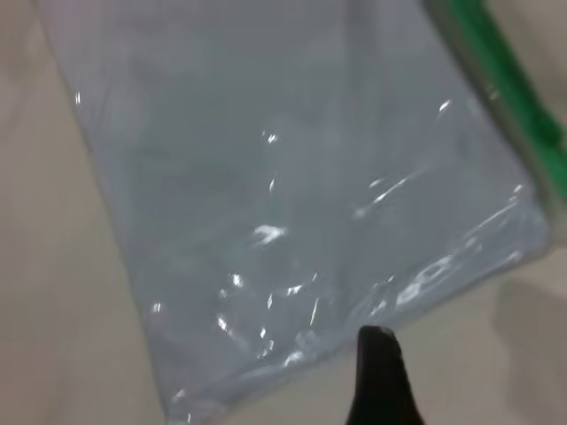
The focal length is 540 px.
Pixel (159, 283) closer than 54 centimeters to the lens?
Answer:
yes
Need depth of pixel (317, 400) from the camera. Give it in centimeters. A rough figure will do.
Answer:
It's about 26 centimeters away.
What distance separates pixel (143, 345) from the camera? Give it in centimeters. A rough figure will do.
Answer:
It's roughly 32 centimeters from the lens.
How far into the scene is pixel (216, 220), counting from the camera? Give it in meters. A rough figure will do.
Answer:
It's 0.29 meters away.
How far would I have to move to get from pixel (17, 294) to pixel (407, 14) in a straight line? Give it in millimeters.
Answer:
My estimate is 325 millimeters.
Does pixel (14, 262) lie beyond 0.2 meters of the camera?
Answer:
yes
